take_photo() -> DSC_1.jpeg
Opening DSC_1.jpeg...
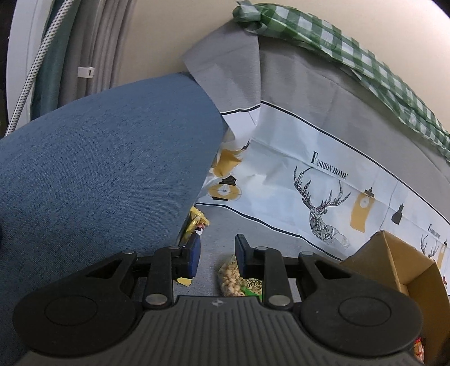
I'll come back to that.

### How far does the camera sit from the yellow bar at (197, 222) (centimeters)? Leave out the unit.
30.3

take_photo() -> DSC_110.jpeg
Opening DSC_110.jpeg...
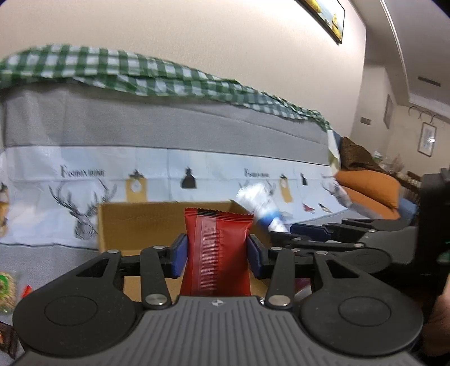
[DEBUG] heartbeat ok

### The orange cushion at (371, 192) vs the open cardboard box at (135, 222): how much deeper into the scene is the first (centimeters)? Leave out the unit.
67.8

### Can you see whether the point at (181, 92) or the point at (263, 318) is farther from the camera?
point at (181, 92)

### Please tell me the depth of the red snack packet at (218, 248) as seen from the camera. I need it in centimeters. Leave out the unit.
14.0

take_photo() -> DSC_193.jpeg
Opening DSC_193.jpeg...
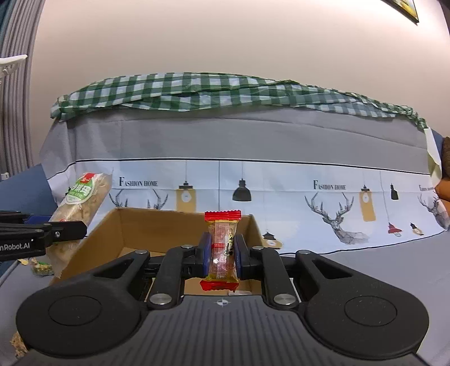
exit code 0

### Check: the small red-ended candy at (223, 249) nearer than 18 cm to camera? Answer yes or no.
yes

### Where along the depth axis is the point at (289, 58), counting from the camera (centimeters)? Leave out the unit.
67.5

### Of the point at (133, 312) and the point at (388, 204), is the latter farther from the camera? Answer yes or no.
yes

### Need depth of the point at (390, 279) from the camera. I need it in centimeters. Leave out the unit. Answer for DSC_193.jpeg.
35.5

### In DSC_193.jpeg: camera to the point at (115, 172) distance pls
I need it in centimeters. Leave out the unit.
59.8

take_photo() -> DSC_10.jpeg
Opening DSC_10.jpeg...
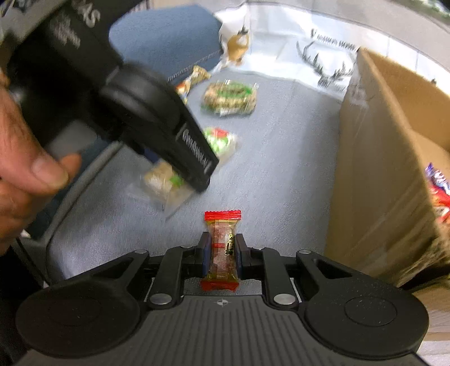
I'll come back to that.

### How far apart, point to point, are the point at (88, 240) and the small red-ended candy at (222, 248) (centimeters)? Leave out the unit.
14.3

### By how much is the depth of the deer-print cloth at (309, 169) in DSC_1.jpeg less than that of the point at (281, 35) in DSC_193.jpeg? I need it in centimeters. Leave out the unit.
17.9

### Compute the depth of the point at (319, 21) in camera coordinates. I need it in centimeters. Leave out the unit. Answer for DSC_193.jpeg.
62.7

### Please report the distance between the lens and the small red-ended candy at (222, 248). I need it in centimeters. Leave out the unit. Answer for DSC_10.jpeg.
13.3

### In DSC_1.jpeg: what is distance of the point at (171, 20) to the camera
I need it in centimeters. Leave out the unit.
50.9

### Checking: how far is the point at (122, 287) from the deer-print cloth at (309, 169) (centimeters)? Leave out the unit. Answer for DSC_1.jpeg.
48.6

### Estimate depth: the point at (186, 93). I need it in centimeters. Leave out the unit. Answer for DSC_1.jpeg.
30.6

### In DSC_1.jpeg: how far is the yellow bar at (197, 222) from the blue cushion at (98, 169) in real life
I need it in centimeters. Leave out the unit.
19.7

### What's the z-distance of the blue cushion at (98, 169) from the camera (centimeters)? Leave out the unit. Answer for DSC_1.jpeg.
12.2

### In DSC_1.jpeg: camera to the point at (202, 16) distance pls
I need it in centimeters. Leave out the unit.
49.0

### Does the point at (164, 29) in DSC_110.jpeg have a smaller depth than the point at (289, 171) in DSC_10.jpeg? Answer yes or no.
no

